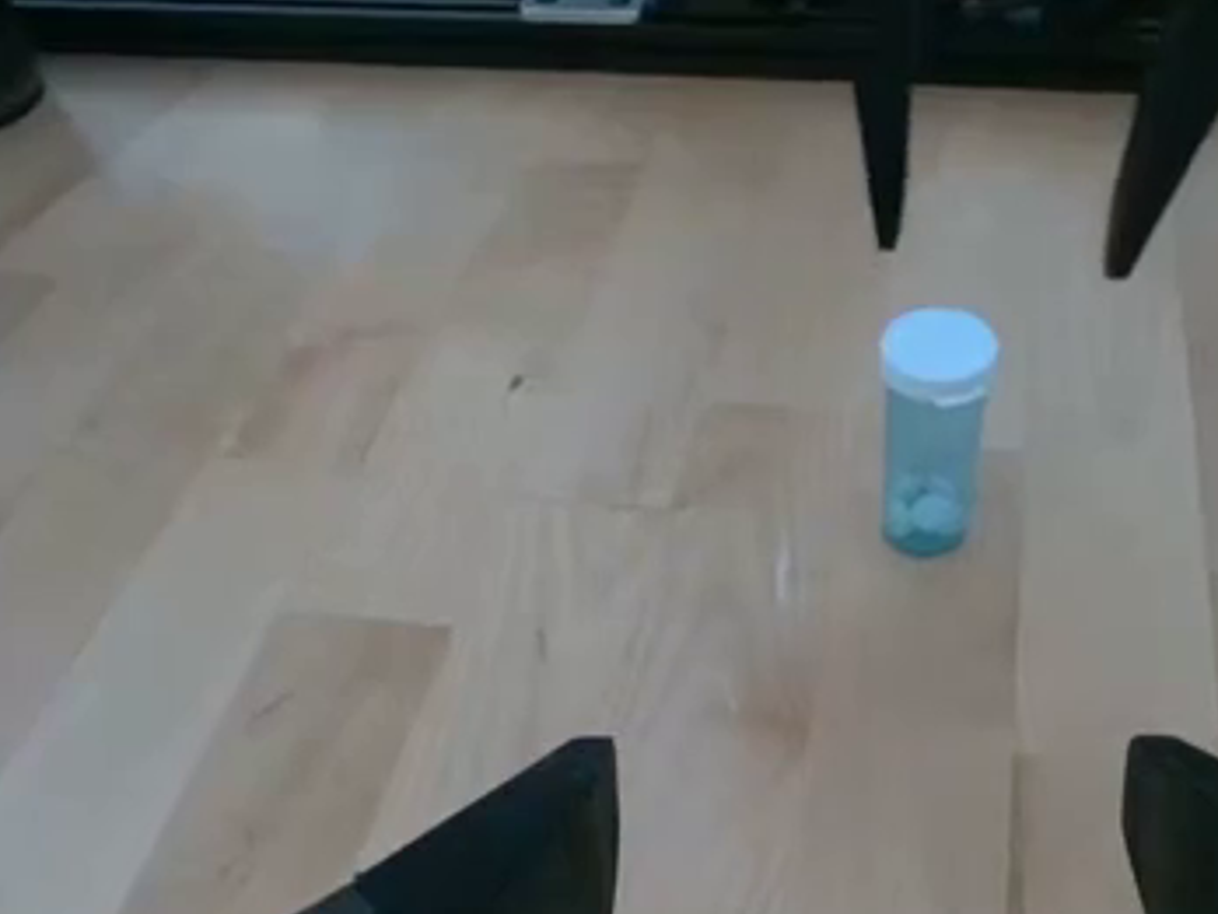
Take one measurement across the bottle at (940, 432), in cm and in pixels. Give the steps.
Real size ≈ 2.2 cm
Opposite edges: (887, 432), (981, 432)
Apparent size = 981 − 887 = 94 px
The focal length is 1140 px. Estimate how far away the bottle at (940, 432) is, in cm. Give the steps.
Depth = focal length × real size / apparent size = 1140 × 2.2 / 94 = 26.7 cm
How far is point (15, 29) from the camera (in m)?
0.450
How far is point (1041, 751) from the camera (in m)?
0.256
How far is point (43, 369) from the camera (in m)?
0.359
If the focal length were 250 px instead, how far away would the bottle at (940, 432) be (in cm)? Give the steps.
Depth = focal length × real size / apparent size = 250 × 2.2 / 94 = 5.9 cm
